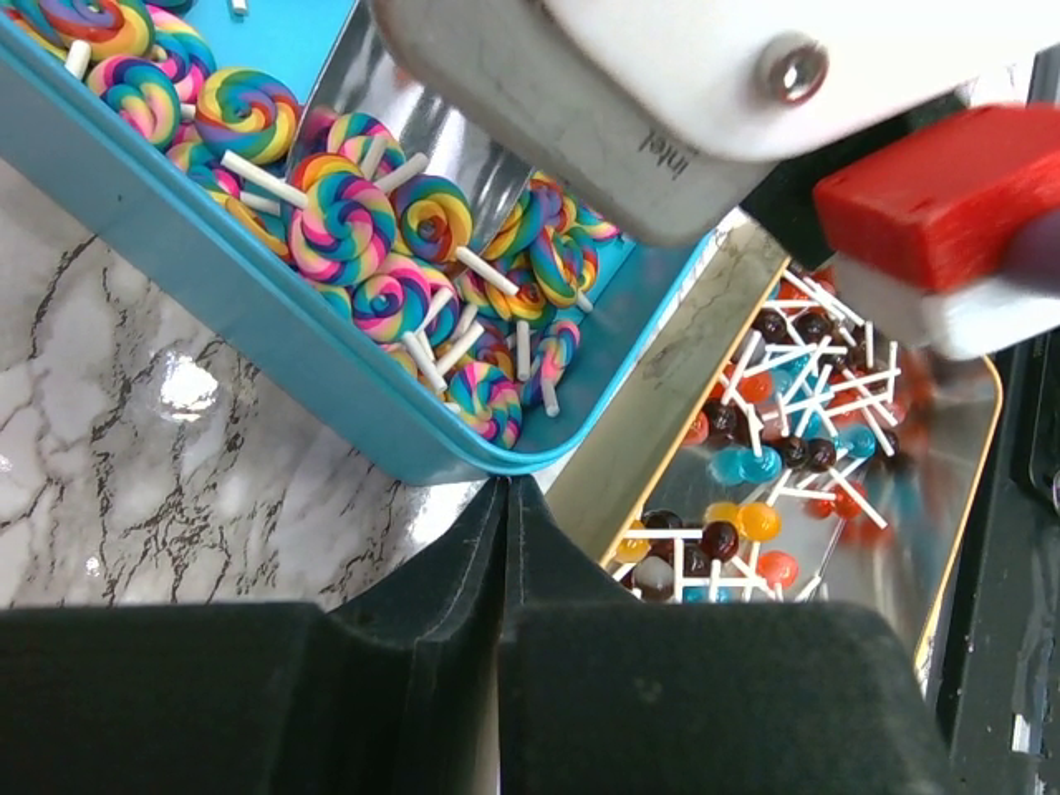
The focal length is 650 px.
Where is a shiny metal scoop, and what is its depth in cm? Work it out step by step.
Location: (361, 78)
Opposite edges: (320, 78), (527, 177)
Apparent size = sqrt((527 - 320)**2 + (177 - 78)**2) = 229 px
Actual size ~ 6.0 cm
Distance = focal length * actual size / apparent size = 650 * 6.0 / 229 = 17.0 cm
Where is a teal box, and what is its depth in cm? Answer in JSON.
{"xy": [63, 139], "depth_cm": 11.6}
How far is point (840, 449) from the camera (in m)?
0.251
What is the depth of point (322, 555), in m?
0.166
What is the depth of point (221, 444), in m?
0.158
